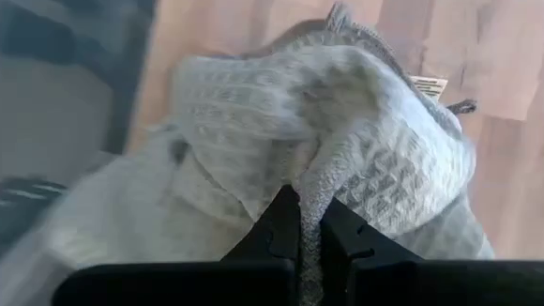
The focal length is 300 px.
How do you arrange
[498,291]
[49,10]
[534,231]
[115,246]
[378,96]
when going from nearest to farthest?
1. [498,291]
2. [378,96]
3. [115,246]
4. [534,231]
5. [49,10]

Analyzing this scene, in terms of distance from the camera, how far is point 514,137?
24.0cm

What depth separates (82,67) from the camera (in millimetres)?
267

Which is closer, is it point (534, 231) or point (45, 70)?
point (534, 231)

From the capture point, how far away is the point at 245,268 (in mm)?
35

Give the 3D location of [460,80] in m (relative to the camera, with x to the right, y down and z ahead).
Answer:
(0.154, -0.059, 0.242)

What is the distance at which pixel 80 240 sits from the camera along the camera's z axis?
0.16 metres

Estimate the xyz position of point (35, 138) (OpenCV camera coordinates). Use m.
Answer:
(-0.210, -0.013, 0.272)

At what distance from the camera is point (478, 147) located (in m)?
0.24

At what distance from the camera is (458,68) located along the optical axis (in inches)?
9.54

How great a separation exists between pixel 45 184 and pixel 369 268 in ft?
1.01

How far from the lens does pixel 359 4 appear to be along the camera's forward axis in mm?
247

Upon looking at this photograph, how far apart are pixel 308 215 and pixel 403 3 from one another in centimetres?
23.4

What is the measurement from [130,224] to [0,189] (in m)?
0.20

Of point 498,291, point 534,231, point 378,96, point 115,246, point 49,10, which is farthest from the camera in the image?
point 49,10

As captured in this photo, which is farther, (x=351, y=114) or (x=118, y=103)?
(x=118, y=103)

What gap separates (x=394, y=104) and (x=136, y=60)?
0.743ft

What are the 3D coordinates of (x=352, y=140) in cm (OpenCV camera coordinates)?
(3.0, -0.5, 11.3)

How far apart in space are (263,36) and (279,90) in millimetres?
139

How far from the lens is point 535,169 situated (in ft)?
0.79

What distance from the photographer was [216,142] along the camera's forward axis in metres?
0.14

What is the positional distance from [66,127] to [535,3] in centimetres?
40.6

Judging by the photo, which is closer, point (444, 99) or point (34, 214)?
point (444, 99)
